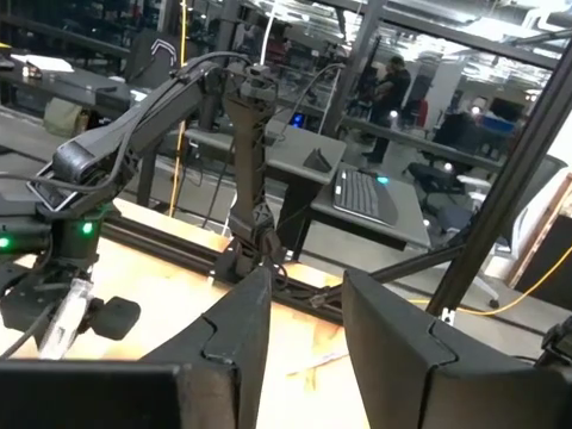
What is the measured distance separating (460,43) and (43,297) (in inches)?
148.81

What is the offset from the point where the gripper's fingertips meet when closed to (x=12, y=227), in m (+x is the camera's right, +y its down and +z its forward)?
(-0.274, -0.008, 0.254)

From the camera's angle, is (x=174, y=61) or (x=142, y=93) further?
(x=174, y=61)

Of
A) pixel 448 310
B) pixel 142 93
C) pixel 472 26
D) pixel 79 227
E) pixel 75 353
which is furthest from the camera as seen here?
pixel 472 26

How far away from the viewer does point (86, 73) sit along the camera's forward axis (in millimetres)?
2539

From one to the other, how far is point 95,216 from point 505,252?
304.8cm

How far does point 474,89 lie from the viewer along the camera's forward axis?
11.479 feet

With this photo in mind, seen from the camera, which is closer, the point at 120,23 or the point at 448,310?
the point at 448,310

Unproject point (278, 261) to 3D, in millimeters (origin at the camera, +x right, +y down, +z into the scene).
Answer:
(-17, 96, 784)

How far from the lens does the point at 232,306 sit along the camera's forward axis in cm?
7.9

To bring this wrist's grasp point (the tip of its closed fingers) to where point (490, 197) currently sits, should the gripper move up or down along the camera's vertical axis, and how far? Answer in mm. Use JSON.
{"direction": "up", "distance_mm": 48}

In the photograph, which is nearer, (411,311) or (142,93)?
(411,311)

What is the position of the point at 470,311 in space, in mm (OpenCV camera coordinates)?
(1335, 708, 2842)

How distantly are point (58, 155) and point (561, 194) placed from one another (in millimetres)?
3708

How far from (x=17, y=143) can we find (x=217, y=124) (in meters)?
2.855

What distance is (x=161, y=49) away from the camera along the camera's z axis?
126.10 inches

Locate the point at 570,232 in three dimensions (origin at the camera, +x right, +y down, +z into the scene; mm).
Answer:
(2276, 150, 3164)

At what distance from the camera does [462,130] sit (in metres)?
3.593

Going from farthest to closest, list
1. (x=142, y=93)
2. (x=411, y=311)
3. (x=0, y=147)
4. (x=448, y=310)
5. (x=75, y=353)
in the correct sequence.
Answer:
(x=0, y=147) > (x=142, y=93) > (x=448, y=310) > (x=75, y=353) > (x=411, y=311)

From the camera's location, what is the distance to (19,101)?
12.092 feet

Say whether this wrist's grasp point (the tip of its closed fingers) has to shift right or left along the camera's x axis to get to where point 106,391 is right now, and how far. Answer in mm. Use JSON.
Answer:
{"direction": "left", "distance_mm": 22}

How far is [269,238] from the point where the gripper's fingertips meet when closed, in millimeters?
611

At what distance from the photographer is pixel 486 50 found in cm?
336.0

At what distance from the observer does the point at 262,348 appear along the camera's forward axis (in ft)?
0.287

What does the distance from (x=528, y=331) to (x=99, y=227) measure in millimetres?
3219

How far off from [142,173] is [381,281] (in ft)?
6.874

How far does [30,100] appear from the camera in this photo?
144.43 inches
